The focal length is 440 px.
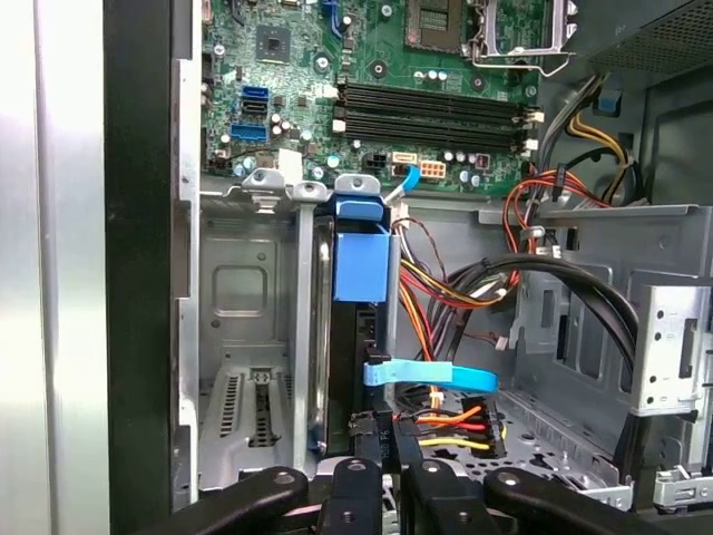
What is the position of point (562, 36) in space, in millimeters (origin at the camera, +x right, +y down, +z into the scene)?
(144, -165, 304)

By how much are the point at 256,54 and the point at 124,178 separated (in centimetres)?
19.0

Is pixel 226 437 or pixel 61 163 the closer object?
pixel 61 163

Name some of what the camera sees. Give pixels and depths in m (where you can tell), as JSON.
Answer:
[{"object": "disk", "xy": [362, 262], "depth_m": 0.170}, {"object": "light blue flat cable", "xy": [429, 376]}]

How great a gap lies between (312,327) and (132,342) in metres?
0.066

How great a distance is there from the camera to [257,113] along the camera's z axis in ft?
0.937

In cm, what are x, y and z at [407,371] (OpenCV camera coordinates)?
(2.0, 3.8, 17.1)

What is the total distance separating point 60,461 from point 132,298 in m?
0.056

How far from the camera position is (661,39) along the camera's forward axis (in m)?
0.268

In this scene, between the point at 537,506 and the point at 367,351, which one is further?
the point at 367,351

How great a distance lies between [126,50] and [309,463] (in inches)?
6.26

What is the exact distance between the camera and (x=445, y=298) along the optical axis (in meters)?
0.282

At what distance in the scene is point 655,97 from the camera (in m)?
0.357

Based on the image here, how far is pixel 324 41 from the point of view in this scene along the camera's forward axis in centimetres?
29.5

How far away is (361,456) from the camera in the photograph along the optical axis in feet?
0.422

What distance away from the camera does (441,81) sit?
314 millimetres

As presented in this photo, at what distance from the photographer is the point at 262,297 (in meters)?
0.317

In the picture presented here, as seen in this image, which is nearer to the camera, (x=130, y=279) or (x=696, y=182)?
(x=130, y=279)
